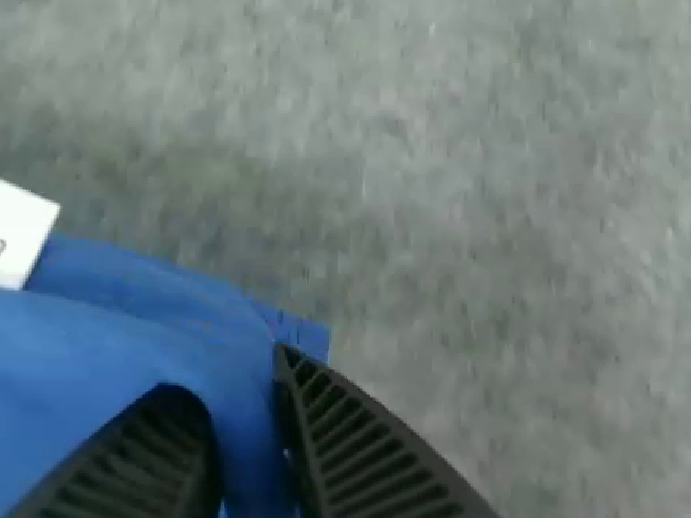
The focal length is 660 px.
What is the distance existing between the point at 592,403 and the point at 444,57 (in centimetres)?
12.0

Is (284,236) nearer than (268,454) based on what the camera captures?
No

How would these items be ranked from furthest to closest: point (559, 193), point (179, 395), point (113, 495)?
point (559, 193) > point (179, 395) > point (113, 495)

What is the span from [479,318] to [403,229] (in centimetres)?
3.7

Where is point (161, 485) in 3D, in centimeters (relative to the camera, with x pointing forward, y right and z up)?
(9.1, -2.5, -3.1)

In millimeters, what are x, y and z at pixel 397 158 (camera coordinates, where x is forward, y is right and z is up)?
(211, 17, 32)

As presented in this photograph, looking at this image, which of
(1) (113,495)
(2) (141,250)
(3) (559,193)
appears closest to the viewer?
(1) (113,495)

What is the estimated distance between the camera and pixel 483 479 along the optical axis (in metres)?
0.203

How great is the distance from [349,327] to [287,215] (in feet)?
0.128

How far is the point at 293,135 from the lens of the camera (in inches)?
8.10

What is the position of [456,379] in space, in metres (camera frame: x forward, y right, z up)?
(0.205, 0.034, -0.037)

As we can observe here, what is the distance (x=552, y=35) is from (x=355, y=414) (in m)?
0.169

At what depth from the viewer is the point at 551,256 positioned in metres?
0.216

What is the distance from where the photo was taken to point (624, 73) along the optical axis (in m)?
0.229

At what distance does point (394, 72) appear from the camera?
0.215 m

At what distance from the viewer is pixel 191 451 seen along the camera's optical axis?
0.099m

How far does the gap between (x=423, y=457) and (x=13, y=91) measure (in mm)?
164

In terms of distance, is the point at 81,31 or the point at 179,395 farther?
the point at 81,31

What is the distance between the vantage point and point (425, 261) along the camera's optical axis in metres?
0.208

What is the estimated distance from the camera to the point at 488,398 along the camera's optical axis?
206mm

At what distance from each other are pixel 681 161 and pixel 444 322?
10.0 cm

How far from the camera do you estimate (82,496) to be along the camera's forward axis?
86 mm

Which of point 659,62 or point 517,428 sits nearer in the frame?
point 517,428
